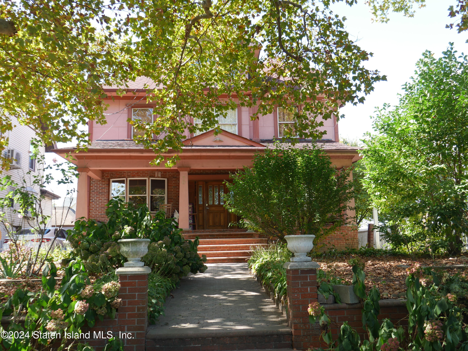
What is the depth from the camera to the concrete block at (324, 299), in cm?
459.8
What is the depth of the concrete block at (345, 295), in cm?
459.0
